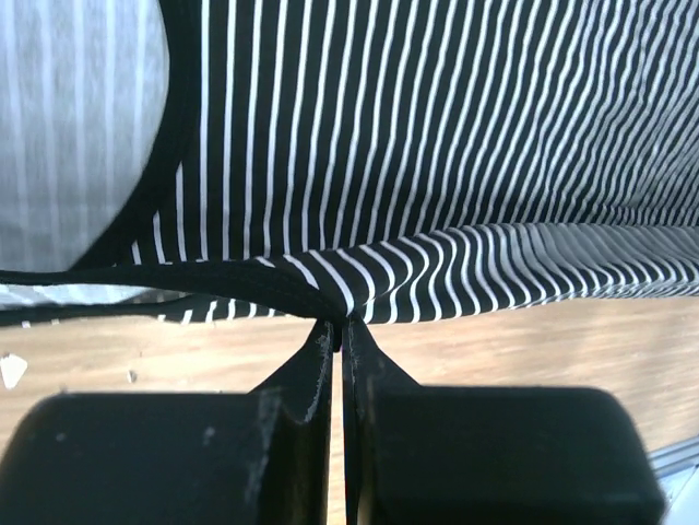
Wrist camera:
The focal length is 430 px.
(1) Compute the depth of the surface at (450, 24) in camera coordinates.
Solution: Around 19.5 cm.
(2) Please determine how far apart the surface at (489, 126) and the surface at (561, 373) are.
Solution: Around 24.9 cm.
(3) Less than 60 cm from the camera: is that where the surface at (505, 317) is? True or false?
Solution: True.
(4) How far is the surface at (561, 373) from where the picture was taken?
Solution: Around 37.5 cm.
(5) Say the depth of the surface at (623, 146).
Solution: Around 27.7 cm.
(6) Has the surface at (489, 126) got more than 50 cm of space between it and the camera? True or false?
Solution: False.
